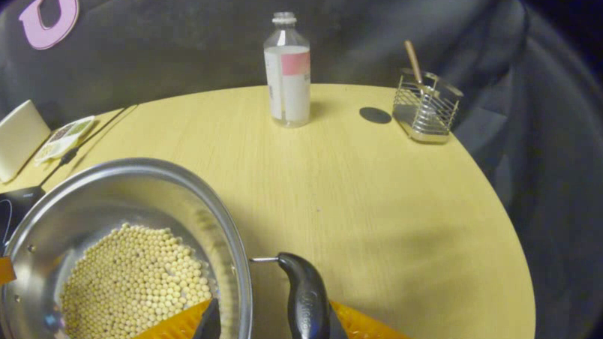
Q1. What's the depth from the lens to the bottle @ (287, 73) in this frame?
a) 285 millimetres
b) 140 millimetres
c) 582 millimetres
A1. a) 285 millimetres

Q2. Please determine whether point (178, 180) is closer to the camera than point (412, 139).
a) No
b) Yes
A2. b) Yes

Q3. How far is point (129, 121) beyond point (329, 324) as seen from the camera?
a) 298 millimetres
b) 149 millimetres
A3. a) 298 millimetres

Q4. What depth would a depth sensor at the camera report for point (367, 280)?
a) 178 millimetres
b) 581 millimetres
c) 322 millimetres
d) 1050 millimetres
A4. a) 178 millimetres

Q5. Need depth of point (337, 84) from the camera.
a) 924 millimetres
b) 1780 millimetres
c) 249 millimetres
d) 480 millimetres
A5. d) 480 millimetres

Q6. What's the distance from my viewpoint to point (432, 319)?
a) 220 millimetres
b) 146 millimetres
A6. b) 146 millimetres

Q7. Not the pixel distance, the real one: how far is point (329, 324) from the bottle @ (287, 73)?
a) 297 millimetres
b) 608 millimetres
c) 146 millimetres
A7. a) 297 millimetres

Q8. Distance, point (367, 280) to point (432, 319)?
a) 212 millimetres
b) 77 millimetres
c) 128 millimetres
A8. b) 77 millimetres

